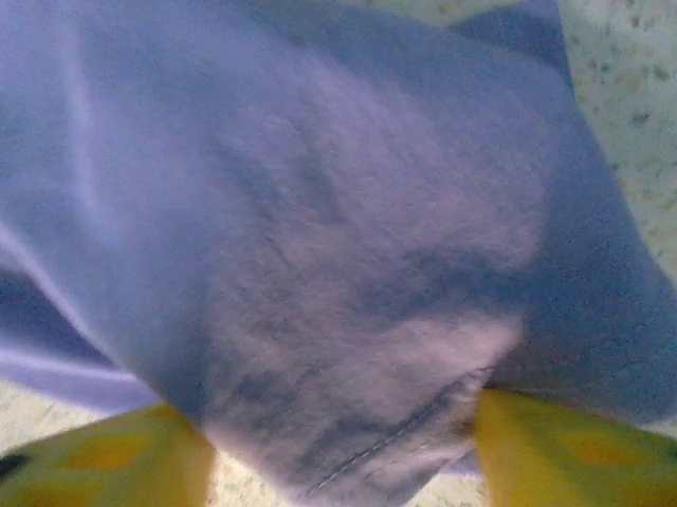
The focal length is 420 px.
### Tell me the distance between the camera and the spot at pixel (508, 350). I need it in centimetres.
9.6

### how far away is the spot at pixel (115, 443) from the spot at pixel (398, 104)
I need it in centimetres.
8.7

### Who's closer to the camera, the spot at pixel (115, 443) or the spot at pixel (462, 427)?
spot at pixel (115, 443)

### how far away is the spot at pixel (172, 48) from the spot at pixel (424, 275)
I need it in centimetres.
8.0

